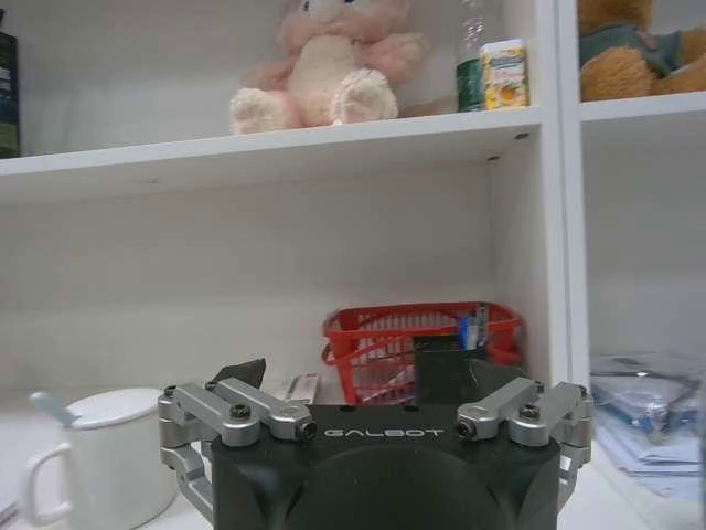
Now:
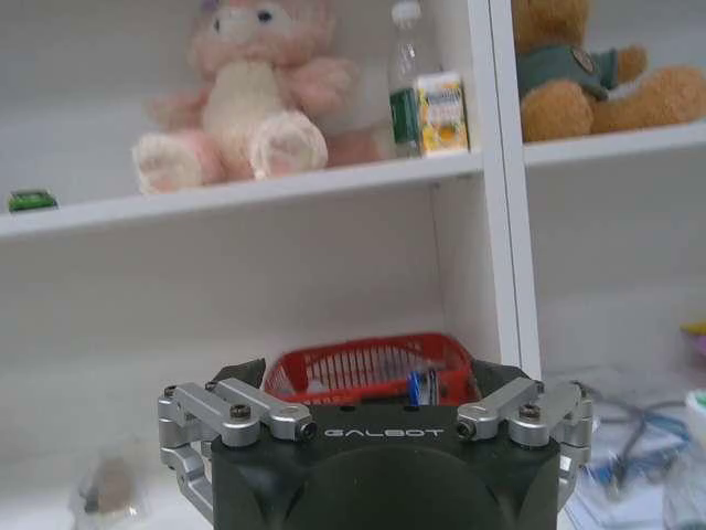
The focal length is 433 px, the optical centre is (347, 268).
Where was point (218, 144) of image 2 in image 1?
[301, 104]
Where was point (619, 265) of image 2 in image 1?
[677, 250]
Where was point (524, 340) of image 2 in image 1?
[572, 286]
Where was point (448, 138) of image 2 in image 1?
[509, 99]
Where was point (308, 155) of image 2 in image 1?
[381, 107]
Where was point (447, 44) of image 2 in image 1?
[512, 18]
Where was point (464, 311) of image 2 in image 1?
[515, 273]
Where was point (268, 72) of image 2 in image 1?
[348, 45]
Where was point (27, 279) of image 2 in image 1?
[122, 228]
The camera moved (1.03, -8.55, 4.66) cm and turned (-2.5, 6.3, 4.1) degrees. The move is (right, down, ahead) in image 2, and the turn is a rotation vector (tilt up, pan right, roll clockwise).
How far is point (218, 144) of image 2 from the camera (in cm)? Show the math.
Same point in image 1: (301, 104)
Lens distortion: small
With the camera's turn undone = (301, 104) rotated by (2.5, -6.3, -4.1) degrees = (238, 84)
Disparity in y = 84 − 144 = -60 px
Pixels from centre = 84 − 268 = -184 px
Depth = (focal length × move down − pixels from centre × move ahead) / disparity = (433 × (-8.55) − (-184) × 4.66) / (-60) = (-3702.15 − (-857.44)) / (-60) = -2844.71 / (-60) = 47.4 cm
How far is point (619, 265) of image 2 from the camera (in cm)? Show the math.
Same point in image 1: (677, 250)
Lens distortion: small
With the camera's turn undone = (677, 250) rotated by (2.5, -6.3, -4.1) degrees = (606, 213)
Disparity in y = 213 − 265 = -52 px
Pixels from centre = 213 − 268 = -55 px
Depth = (focal length × move down − pixels from centre × move ahead) / disparity = (433 × (-8.55) − (-55) × 4.66) / (-52) = (-3702.15 − (-256.3)) / (-52) = -3445.85 / (-52) = 66.3 cm
